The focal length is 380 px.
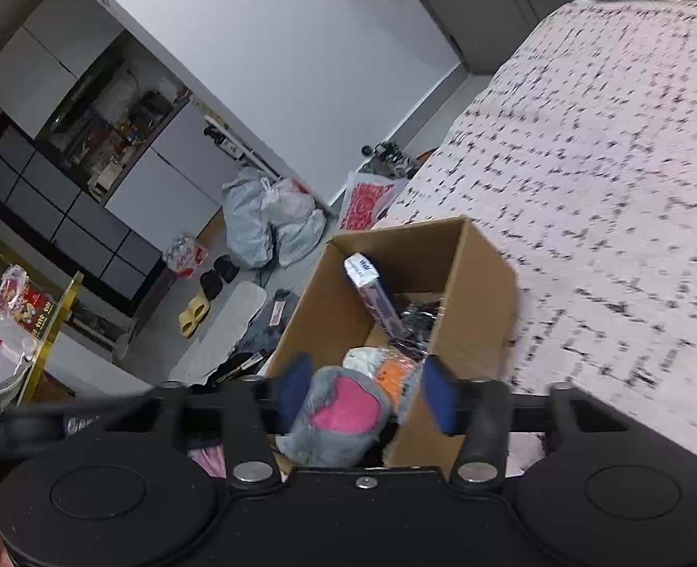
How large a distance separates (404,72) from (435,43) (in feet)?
0.738

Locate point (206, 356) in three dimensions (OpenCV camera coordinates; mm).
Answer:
(-618, 321, 1569)

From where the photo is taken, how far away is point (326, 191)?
1407mm

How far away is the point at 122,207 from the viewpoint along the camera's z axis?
6.783 ft

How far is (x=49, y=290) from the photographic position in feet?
7.289

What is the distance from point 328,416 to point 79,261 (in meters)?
3.021

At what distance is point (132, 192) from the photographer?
6.786 ft

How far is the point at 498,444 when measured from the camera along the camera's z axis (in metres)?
0.064

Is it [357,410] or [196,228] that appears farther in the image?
[196,228]

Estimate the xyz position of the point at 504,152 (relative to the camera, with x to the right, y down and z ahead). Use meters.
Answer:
(0.174, -0.146, 0.387)

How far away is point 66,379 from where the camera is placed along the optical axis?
108.9 cm

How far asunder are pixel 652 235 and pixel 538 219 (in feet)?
0.370

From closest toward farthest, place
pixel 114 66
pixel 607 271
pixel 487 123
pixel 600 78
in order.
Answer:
pixel 607 271
pixel 600 78
pixel 487 123
pixel 114 66

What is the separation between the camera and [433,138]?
1.369m

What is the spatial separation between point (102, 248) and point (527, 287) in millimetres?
3012

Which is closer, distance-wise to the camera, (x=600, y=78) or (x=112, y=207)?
(x=600, y=78)

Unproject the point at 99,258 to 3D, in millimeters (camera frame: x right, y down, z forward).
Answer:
(-1929, -174, 2505)

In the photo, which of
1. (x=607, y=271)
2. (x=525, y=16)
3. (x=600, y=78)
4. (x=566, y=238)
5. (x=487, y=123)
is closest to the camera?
(x=607, y=271)

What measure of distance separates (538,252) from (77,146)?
9.517 ft

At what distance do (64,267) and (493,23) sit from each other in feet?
10.258

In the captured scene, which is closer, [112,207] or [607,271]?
[607,271]

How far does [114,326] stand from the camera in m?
2.620

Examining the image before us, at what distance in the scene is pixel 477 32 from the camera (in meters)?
1.225
